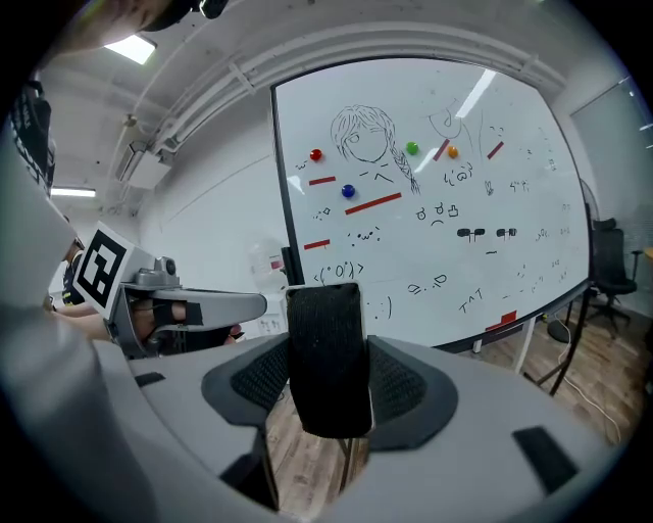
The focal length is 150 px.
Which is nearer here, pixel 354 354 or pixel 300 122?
pixel 354 354

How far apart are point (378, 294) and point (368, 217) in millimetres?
176

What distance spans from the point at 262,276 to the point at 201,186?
1.706 metres

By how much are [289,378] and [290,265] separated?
28.7 cm

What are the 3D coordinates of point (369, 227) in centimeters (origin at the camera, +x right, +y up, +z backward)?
(9.1, 7.2, -32.7)

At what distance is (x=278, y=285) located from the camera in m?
1.234

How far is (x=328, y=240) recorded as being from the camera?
1.150 feet

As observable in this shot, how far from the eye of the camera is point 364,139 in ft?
1.008

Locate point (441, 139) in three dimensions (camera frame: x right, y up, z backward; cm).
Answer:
(27.3, 29.2, -26.4)

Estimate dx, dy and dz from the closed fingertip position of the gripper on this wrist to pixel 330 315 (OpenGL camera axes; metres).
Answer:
(0.008, 0.016, 0.008)

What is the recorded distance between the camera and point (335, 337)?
0.095 m

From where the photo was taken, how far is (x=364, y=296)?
34.4 cm

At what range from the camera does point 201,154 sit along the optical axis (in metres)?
1.595

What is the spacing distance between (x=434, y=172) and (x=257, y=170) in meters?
1.618

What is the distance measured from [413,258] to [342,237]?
6.54 inches

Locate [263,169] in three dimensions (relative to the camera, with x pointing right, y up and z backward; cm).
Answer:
(-64.8, 90.9, -134.1)

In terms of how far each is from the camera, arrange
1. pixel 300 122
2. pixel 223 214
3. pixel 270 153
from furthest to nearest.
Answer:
1. pixel 223 214
2. pixel 270 153
3. pixel 300 122

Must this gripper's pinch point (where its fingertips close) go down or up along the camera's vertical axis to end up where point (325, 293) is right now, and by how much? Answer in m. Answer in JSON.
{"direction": "up", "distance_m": 0.030}

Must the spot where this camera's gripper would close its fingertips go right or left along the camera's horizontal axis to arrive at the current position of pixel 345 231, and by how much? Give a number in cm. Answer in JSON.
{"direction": "right", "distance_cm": 4.5}

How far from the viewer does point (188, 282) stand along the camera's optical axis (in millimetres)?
1846

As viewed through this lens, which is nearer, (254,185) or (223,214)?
(254,185)

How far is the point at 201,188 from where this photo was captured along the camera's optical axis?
1621 millimetres

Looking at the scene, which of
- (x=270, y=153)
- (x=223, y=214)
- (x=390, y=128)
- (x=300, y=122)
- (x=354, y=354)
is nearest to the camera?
(x=354, y=354)

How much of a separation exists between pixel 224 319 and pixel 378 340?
128mm

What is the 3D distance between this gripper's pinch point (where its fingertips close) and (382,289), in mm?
261

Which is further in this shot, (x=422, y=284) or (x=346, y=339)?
(x=422, y=284)

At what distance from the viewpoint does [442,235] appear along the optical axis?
11.50 inches
